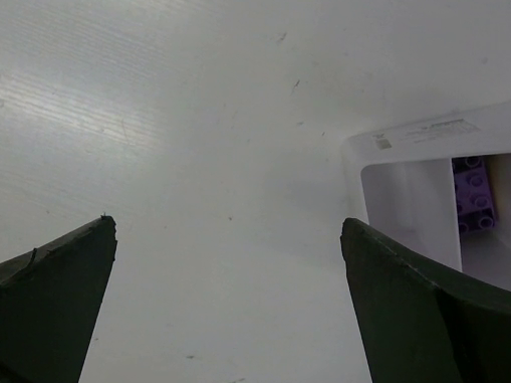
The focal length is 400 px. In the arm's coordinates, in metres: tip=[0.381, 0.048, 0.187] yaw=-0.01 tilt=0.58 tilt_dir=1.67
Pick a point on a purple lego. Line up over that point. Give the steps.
Purple lego: pixel (475, 201)
Going straight down, the gripper lands at: (252, 134)
Error right in the picture ≈ 0.155 m
Error up in the picture ≈ -0.034 m
Picture right, in the arm's axes = (cos(yaw), sin(yaw)) = (cos(-0.01), sin(-0.01)) = (1.000, -0.010)
Picture up, in the arm's axes = (-sin(yaw), cos(yaw)) = (0.010, 1.000)
Move = error right × picture right + error up × picture up = 0.155 × (1.000, -0.010) + (-0.034) × (0.010, 1.000) = (0.155, -0.036) m
New position = tip + move = (0.381, 0.048) + (0.155, -0.036) = (0.536, 0.012) m
Distance to move = √(0.155² + (-0.036)²) = 0.159 m
Lined up already (within 0.02 m)? 0.159 ≥ 0.02, so no
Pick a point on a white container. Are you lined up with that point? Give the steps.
White container: pixel (421, 201)
Going straight down, the gripper lands at: (252, 134)
Error right in the picture ≈ 0.125 m
Error up in the picture ≈ -0.042 m
Picture right, in the arm's axes = (cos(yaw), sin(yaw)) = (cos(-0.01), sin(-0.01)) = (1.000, -0.010)
Picture up, in the arm's axes = (-sin(yaw), cos(yaw)) = (0.010, 1.000)
Move = error right × picture right + error up × picture up = 0.125 × (1.000, -0.010) + (-0.042) × (0.010, 1.000) = (0.125, -0.043) m
New position = tip + move = (0.381, 0.048) + (0.125, -0.043) = (0.506, 0.005) m
Distance to move = √(0.125² + (-0.043)²) = 0.132 m
Lined up (within 0.02 m)? 0.132 ≥ 0.02, so no
